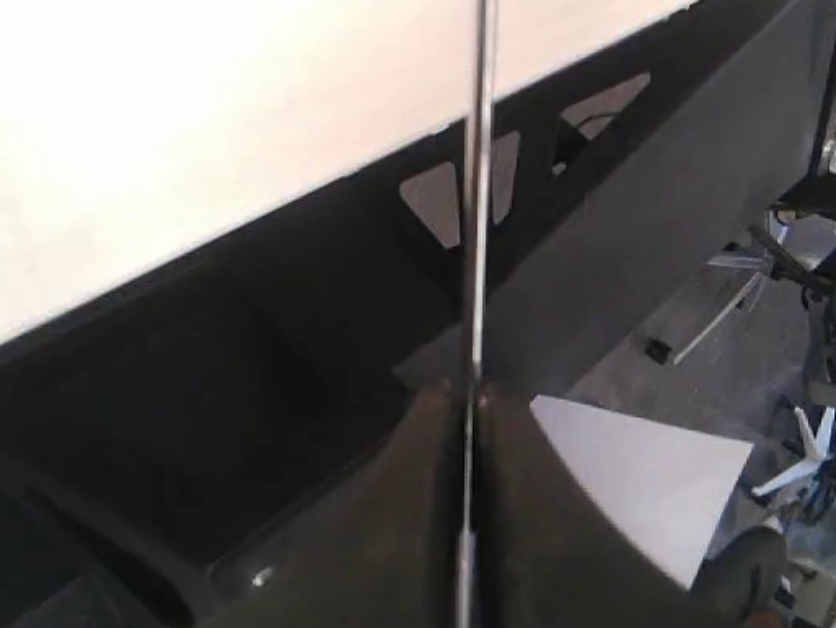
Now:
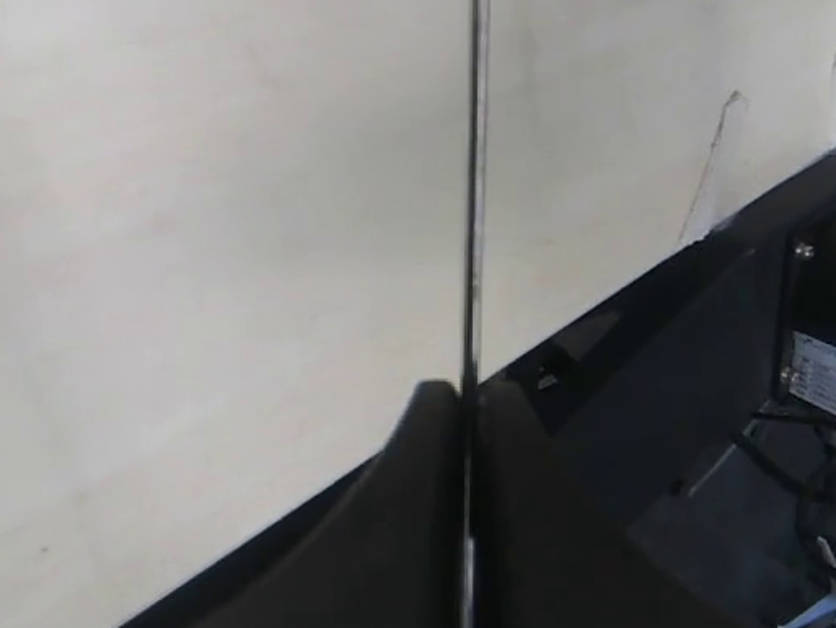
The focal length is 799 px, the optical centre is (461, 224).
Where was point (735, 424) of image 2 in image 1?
[767, 208]
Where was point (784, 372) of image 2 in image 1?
[827, 145]
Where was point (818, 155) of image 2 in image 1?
out of view
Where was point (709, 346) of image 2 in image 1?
[750, 109]
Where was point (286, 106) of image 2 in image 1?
out of view
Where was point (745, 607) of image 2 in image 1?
hidden
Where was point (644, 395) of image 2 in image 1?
[672, 168]
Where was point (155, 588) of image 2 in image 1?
[122, 266]
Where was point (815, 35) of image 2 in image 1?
out of view
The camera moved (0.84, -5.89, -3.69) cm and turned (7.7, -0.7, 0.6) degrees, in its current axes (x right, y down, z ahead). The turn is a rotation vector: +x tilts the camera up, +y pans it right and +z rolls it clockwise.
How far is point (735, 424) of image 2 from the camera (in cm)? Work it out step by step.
In image 1: (767, 208)
Lens distortion: small
Corrected for the turn = (767, 208) rotated by (-7.7, 0.7, -0.6) degrees = (781, 313)
Parallax in y = 313 - 424 = -111 px
Pixels from centre = 313 - 224 = 89 px
Depth = (focal length · move down - pixels from centre · move ahead) / parallax = (799 · (-5.89) - 89 · (-3.69)) / (-111) = (-4706.11 - (-328.41)) / (-111) = -4377.7 / (-111) = 39.4 cm
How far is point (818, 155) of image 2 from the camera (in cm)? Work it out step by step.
In image 1: out of view, so can't triangulate
Estimated depth ≈ 40.9 cm
